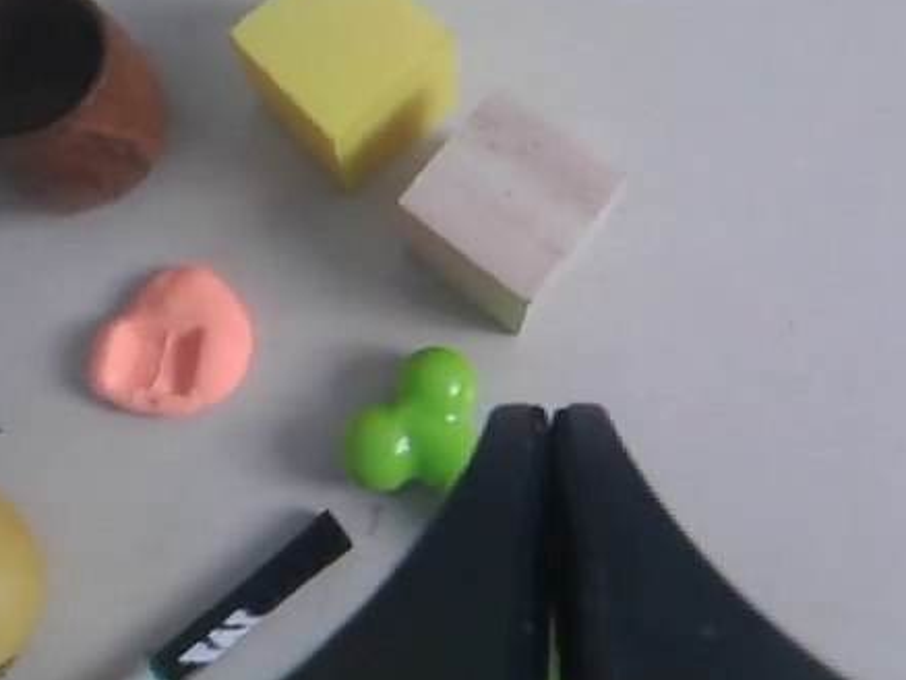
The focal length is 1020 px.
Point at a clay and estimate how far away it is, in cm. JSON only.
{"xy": [174, 356], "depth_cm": 39.4}
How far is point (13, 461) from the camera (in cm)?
39.0
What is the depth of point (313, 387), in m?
0.407
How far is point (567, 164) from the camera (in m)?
0.383
